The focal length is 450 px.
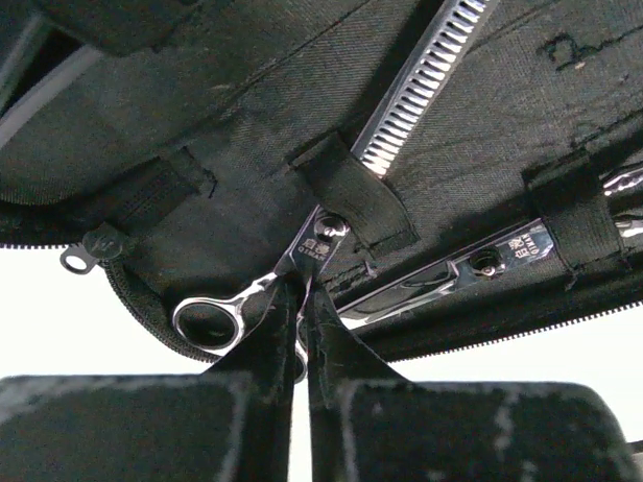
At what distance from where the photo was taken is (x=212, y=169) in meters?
0.120

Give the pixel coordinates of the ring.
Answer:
[204, 321]

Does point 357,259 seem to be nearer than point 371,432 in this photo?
No

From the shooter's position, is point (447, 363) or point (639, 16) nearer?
point (639, 16)

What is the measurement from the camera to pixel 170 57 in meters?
0.096

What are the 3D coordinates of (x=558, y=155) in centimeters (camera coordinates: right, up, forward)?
(5.9, 2.1, 11.3)

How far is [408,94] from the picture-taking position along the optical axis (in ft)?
0.338

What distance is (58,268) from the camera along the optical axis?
0.517 ft

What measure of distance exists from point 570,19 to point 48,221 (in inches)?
5.37

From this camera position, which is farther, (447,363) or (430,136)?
(447,363)

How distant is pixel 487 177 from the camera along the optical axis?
0.118 metres

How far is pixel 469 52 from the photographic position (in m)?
0.095

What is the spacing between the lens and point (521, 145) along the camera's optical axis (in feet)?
0.366

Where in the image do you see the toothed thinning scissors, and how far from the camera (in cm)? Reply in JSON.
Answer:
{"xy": [423, 76], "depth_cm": 9.9}

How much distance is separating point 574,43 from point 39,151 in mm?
127

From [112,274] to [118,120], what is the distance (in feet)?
0.168

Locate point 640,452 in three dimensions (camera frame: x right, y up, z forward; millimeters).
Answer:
(151, -100, 216)

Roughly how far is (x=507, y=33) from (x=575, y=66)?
1.8 centimetres

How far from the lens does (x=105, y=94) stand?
102 millimetres
